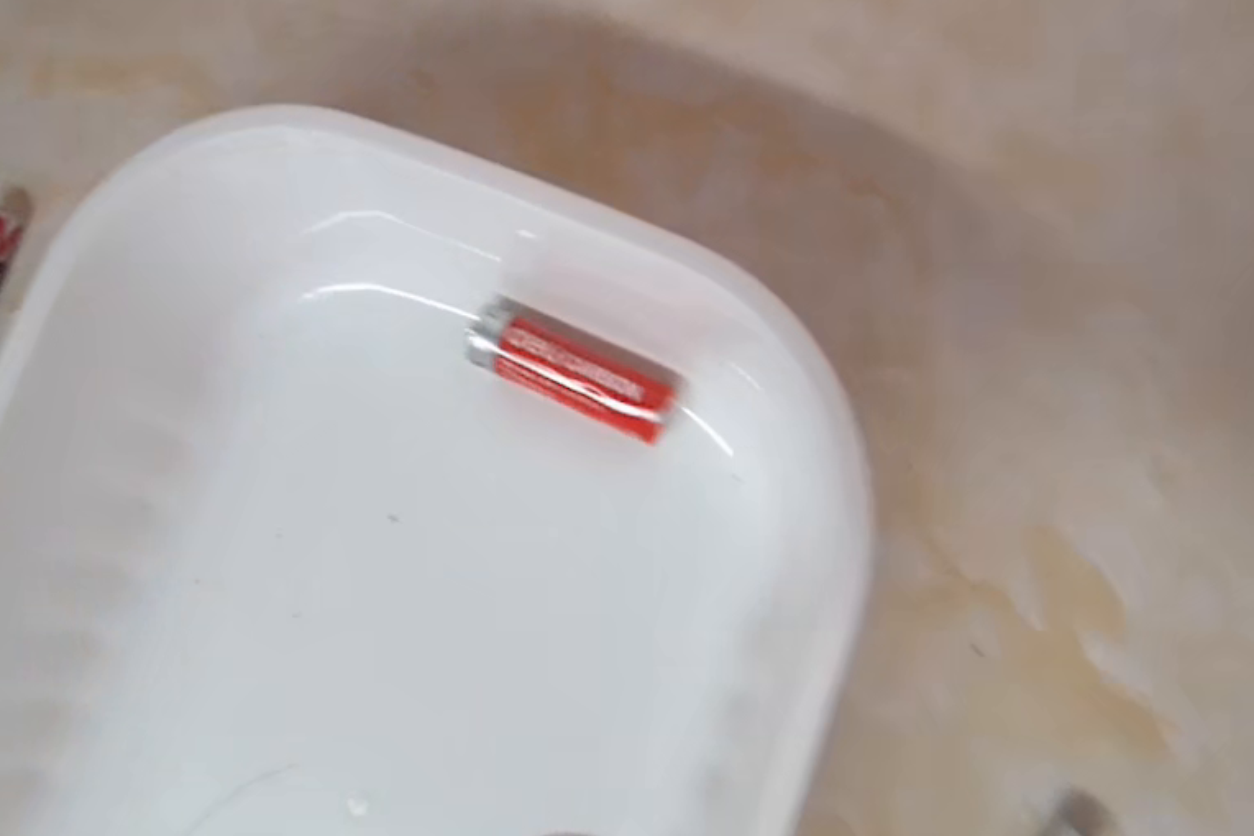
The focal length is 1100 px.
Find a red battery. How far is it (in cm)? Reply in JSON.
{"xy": [532, 349], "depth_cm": 25.6}
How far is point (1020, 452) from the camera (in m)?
0.25
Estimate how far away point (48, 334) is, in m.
0.21
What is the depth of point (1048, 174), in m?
0.26
